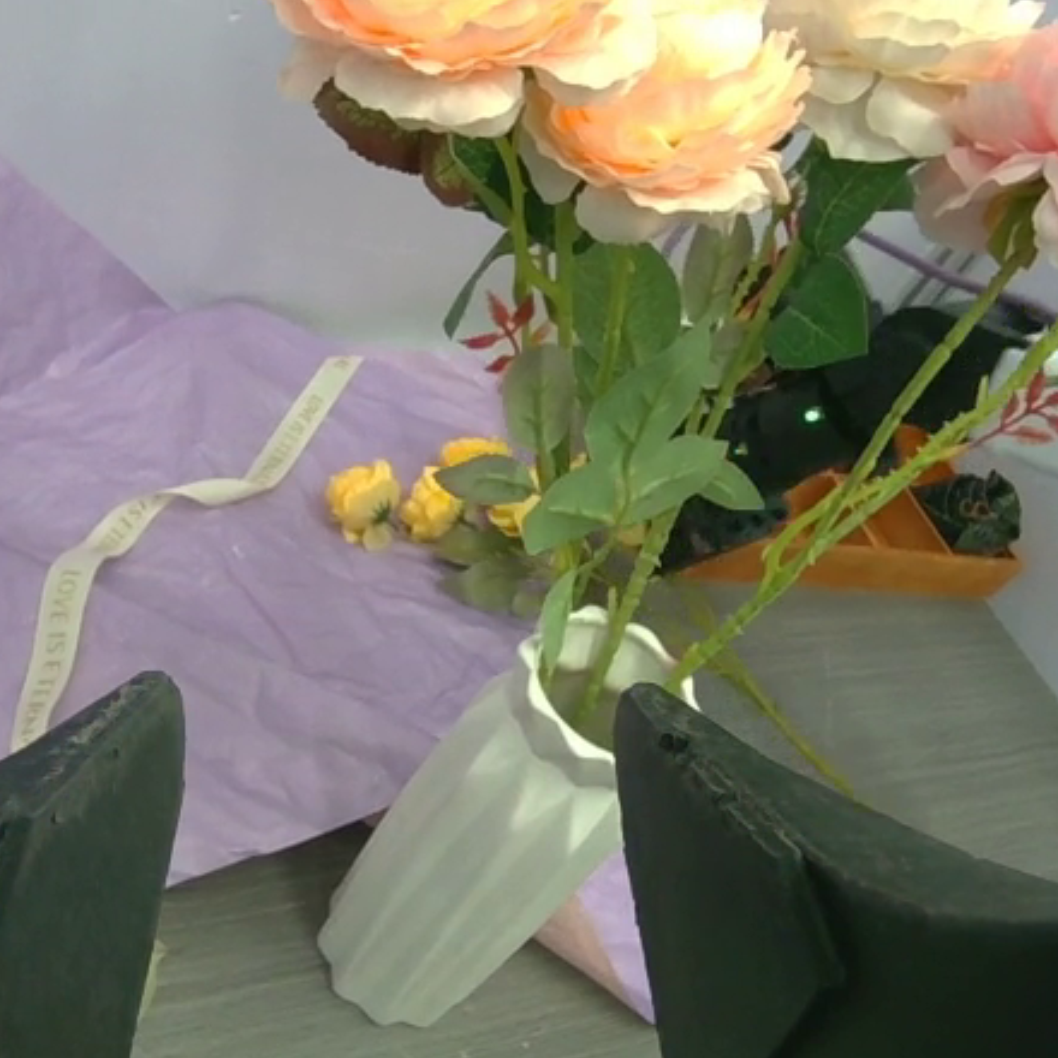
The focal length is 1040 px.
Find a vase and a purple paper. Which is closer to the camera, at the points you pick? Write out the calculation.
Vase: at (498, 828), depth ≈ 37.7 cm
Purple paper: at (3, 395), depth ≈ 66.6 cm
Comparison: 37.7 < 66.6
Answer: vase
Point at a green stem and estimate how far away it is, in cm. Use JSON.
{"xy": [782, 568], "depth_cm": 34.7}
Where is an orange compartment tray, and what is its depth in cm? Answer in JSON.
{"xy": [895, 556], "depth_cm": 84.8}
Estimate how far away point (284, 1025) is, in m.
0.483
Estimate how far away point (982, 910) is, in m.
0.061
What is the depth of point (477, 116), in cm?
19.0
